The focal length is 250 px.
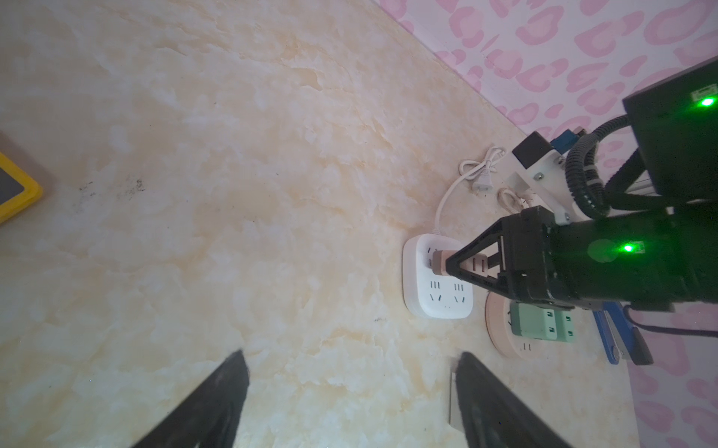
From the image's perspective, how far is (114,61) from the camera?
23.1 cm

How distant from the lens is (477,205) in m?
0.438

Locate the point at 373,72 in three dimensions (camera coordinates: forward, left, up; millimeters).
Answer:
(392, -38, 221)

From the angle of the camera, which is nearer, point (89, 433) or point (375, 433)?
point (89, 433)

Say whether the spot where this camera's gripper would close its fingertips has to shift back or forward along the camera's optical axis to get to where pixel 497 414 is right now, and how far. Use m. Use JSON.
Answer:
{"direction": "back", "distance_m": 0.026}

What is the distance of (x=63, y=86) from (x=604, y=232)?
43.0 cm

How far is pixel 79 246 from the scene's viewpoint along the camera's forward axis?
0.625 ft

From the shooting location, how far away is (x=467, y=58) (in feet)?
1.681

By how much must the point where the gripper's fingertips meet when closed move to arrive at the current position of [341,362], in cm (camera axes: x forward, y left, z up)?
(17.0, 0.7, -8.5)

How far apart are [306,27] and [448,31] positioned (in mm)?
296

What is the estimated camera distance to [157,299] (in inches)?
8.08

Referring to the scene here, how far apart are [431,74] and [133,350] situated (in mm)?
548

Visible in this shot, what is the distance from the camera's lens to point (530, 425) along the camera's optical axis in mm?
61

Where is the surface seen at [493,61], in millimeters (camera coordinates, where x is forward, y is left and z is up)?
(508, -293, 308)

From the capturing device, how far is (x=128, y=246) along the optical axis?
20.4 centimetres

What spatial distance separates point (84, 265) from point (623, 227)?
15.13 inches

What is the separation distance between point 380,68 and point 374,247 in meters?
0.275

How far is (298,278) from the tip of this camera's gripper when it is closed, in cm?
17.7

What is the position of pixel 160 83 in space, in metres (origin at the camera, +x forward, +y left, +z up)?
(0.244, 0.184, 0.129)

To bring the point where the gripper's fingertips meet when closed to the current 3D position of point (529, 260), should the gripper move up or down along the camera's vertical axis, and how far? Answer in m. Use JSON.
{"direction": "up", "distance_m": 0.025}

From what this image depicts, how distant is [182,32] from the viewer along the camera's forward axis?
267 millimetres

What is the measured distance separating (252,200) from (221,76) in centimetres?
13.6

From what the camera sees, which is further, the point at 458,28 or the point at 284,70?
the point at 458,28

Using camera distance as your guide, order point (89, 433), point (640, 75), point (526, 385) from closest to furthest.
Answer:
point (89, 433) → point (526, 385) → point (640, 75)

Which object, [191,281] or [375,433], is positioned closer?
[191,281]

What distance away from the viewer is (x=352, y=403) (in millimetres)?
259

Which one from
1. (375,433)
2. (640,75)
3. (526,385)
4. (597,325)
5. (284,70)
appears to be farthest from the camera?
(597,325)
